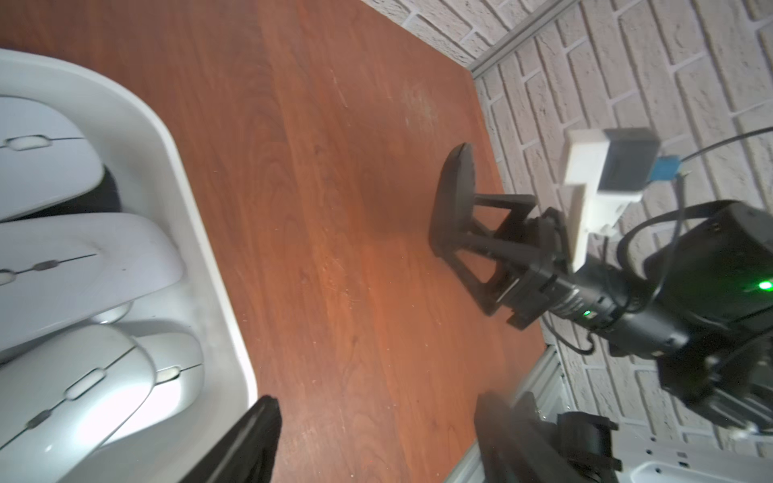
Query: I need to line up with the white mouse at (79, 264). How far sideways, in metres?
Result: Approximately 0.169 metres to the left.
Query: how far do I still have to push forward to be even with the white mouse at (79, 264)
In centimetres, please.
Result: 7.0 centimetres forward.
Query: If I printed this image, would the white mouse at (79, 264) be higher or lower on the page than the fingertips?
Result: The white mouse at (79, 264) is higher in the image.
